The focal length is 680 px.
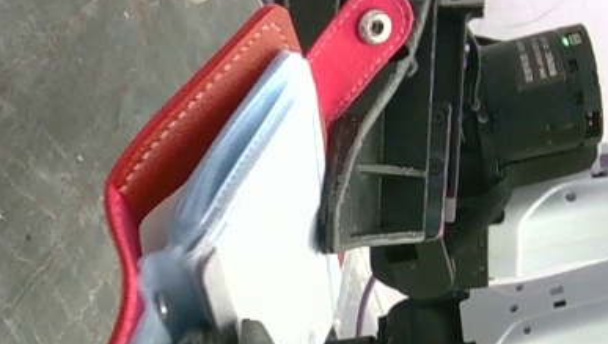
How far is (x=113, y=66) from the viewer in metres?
0.39

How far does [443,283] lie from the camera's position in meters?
0.37

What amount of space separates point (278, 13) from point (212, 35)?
0.41 meters

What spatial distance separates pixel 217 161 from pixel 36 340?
18.4 cm

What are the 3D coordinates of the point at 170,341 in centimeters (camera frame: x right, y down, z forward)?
(-2.7, 3.4, 13.0)

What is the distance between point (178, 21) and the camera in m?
0.50

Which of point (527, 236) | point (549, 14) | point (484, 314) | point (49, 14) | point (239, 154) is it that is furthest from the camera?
point (549, 14)

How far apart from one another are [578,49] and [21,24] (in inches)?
10.02

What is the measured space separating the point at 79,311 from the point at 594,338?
32.4 centimetres

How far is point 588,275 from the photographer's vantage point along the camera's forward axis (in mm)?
454

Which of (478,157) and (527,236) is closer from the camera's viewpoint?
(478,157)

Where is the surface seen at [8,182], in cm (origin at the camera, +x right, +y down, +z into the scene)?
(-12.8, 0.4, 28.5)

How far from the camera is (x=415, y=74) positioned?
0.816ft

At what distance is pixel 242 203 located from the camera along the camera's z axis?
0.14 meters

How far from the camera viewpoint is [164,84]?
450 millimetres

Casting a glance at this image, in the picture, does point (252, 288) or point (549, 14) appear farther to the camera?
point (549, 14)

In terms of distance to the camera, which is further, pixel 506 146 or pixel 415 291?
pixel 415 291

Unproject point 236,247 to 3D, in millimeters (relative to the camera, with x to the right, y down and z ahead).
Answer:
(-14, 16, 139)

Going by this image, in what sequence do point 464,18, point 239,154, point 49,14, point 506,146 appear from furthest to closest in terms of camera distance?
1. point 49,14
2. point 506,146
3. point 464,18
4. point 239,154

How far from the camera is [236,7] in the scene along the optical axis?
2.048 ft

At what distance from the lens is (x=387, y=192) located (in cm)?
24.3

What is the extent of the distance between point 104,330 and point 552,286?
29.9 centimetres
